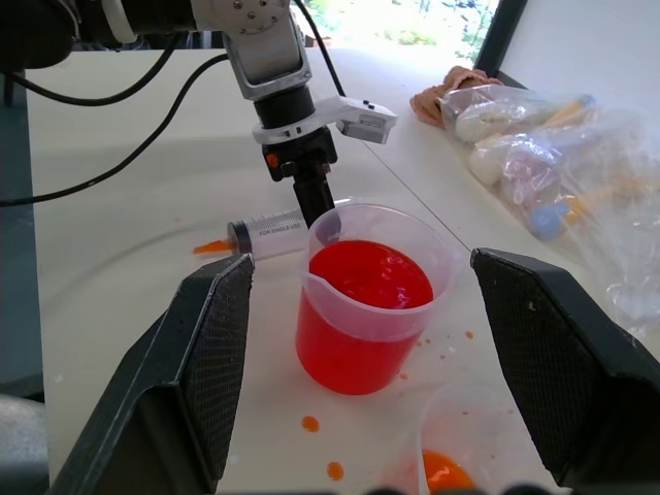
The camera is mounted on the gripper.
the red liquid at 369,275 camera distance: 274 mm
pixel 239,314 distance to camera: 88 mm
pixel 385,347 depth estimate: 243 mm
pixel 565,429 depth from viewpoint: 66 mm
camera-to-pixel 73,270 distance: 327 mm
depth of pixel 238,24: 251 mm
